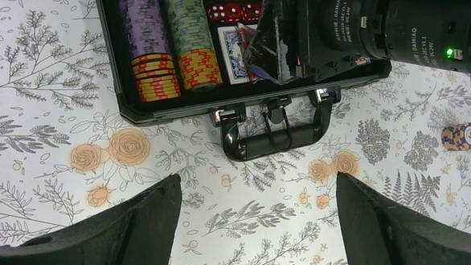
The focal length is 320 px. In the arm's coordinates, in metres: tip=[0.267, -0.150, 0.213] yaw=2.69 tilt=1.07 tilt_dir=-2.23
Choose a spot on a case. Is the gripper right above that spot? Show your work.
Case: at (226, 103)
Spot straight below the gripper: (191, 189)
Gap right in the image ≈ 0.023 m
Gap up in the image ≈ 0.083 m
Image right, in the arm's axes = (cos(yaw), sin(yaw)) = (cos(2.69), sin(2.69)) = (-0.900, 0.436)
Image up, in the arm's axes = (-sin(yaw), cos(yaw)) = (-0.436, -0.900)
Move = gap right * image right + gap up * image up = 0.023 * (-0.900, 0.436) + 0.083 * (-0.436, -0.900) = (-0.057, -0.065) m
Goal = tip + move = (0.267, -0.150) + (-0.057, -0.065) = (0.210, -0.215) m
Length of the move = sqrt((-0.057)^2 + (-0.065)^2) = 0.086 m
Lined up (within 0.02 m)? 0.086 >= 0.02, so no
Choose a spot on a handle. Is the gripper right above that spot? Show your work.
Handle: at (239, 149)
Spot straight below the gripper: (191, 189)
Gap right in the image ≈ 0.046 m
Gap up in the image ≈ 0.042 m
Image right, in the arm's axes = (cos(yaw), sin(yaw)) = (cos(2.69), sin(2.69)) = (-0.900, 0.436)
Image up, in the arm's axes = (-sin(yaw), cos(yaw)) = (-0.436, -0.900)
Move = gap right * image right + gap up * image up = 0.046 * (-0.900, 0.436) + 0.042 * (-0.436, -0.900) = (-0.060, -0.018) m
Goal = tip + move = (0.267, -0.150) + (-0.060, -0.018) = (0.207, -0.168) m
Length of the move = sqrt((-0.060)^2 + (-0.018)^2) = 0.063 m
Lined up (within 0.02 m)? 0.063 >= 0.02, so no
